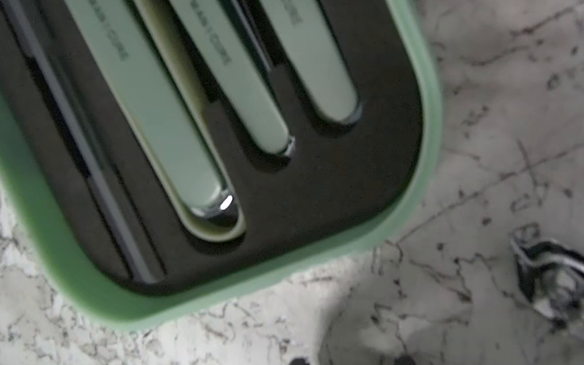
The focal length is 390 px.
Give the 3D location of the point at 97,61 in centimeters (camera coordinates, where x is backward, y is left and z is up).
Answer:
(-9.3, 4.2, 2.5)

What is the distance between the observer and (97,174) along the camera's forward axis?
0.103 meters

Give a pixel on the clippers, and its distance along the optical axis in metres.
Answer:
(227, 70), 0.083 metres

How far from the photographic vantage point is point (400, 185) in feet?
0.254

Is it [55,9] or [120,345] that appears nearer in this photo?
[55,9]

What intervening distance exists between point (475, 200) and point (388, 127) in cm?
2.5

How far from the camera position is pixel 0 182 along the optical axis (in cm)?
10.7

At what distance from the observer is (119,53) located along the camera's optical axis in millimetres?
89

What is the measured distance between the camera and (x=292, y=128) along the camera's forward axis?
3.23 inches

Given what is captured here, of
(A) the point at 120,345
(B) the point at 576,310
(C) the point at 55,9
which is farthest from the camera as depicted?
(A) the point at 120,345

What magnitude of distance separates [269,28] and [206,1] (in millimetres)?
13

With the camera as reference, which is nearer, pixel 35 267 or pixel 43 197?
pixel 43 197

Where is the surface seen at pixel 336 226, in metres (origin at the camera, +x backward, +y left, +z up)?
(-0.084, -0.010, -0.009)

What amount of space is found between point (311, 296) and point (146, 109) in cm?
5.8

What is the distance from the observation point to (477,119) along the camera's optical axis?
0.075 m

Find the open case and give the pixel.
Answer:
(233, 284)

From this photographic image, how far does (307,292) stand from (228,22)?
64 millimetres

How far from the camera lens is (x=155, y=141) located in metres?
0.092

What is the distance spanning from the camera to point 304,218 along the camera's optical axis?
86mm
